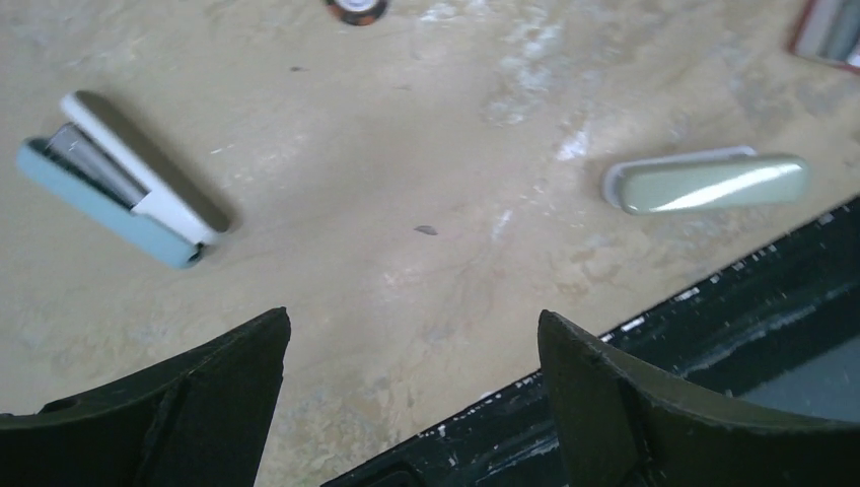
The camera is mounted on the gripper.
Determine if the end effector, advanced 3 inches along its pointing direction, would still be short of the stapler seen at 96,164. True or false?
true
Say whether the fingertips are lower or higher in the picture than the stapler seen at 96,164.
lower
